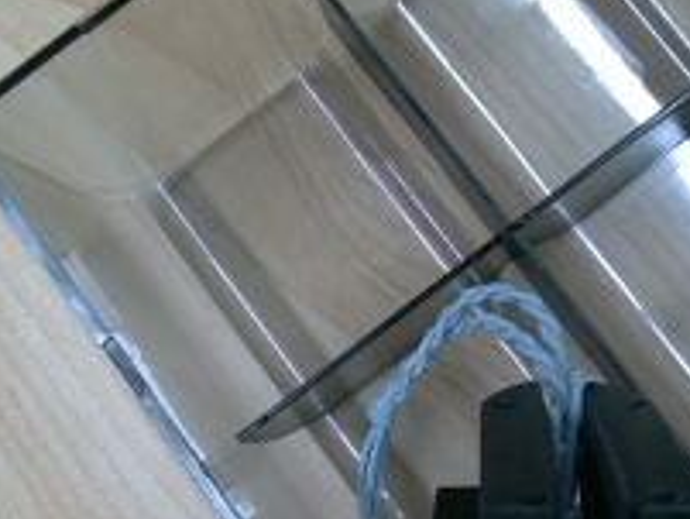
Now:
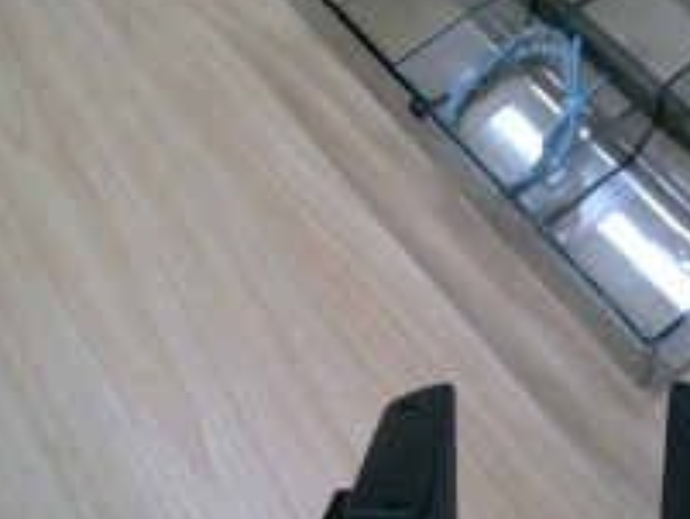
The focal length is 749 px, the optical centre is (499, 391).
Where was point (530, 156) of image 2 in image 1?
hidden
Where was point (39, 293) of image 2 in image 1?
out of view
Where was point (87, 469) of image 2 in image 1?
out of view
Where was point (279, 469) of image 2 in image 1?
out of view
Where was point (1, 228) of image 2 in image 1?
out of view
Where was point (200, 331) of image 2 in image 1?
out of view
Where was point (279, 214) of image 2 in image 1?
out of view
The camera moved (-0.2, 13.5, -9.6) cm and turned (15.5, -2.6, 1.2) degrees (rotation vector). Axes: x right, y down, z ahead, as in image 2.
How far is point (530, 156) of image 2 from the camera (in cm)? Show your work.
Same point in image 1: hidden, so can't triangulate
Depth ≈ 23.6 cm
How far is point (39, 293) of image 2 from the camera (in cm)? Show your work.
Same point in image 1: out of view, so can't triangulate
Depth ≈ 23.8 cm
